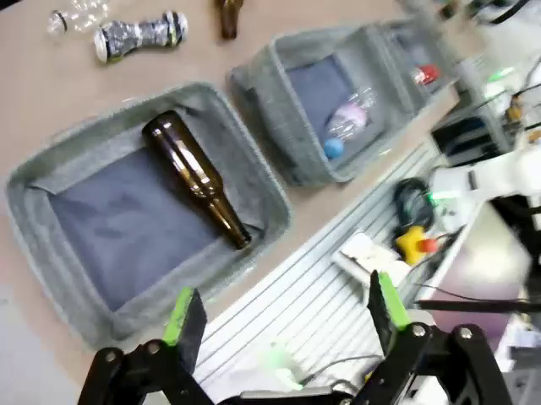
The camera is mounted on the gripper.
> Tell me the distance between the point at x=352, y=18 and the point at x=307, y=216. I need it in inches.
About 20.8 inches.
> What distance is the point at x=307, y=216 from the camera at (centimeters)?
About 48.3 centimeters.
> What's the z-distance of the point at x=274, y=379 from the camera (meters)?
About 0.474 meters.
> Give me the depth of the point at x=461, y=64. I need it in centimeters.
About 148.6 centimeters.
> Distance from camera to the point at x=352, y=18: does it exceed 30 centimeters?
Yes.
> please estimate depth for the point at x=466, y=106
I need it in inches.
About 63.6 inches.
